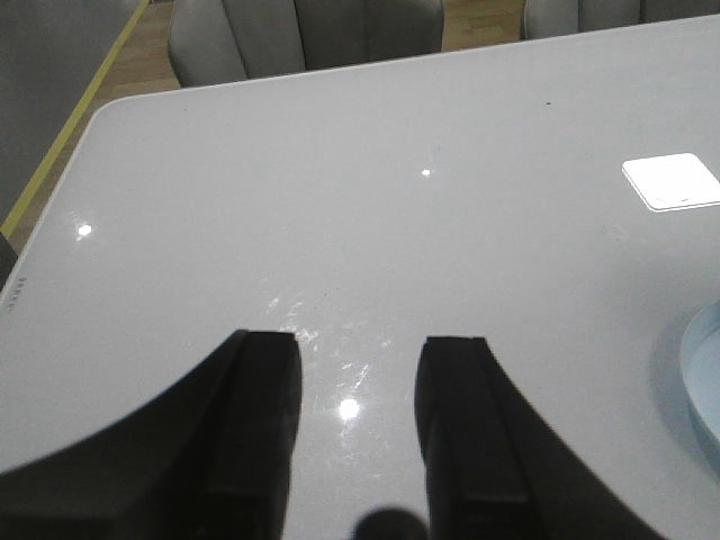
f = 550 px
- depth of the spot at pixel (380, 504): 37.0 centimetres
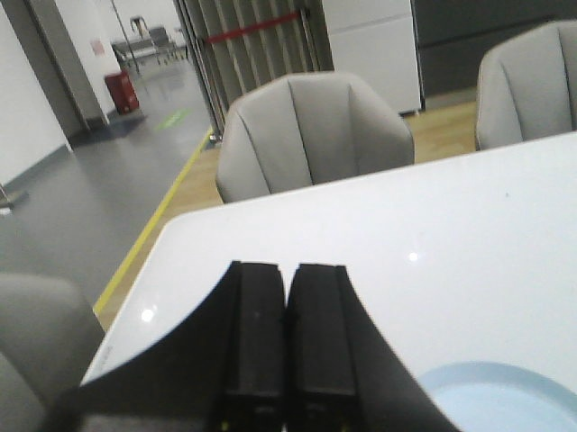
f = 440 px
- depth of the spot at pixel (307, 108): 112.6 centimetres
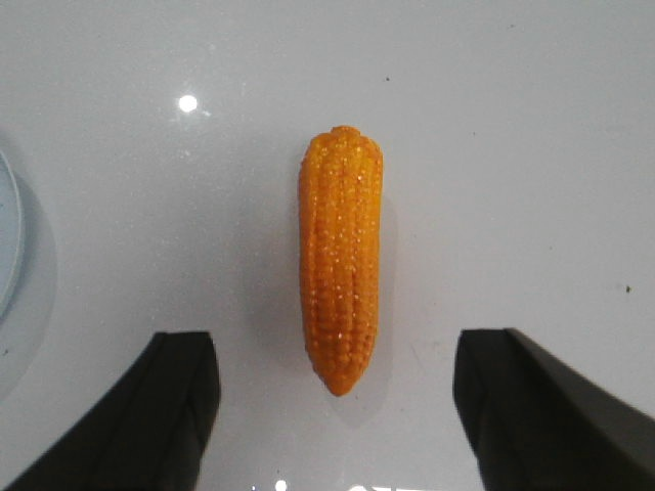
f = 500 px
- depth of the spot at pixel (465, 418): 10.6 centimetres
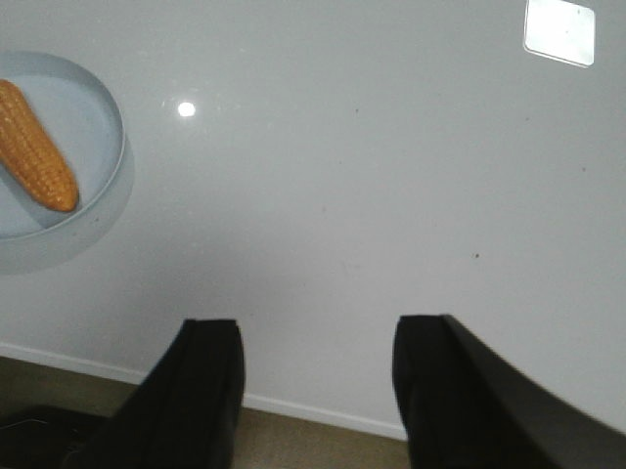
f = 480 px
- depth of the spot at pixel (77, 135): 44.1 centimetres
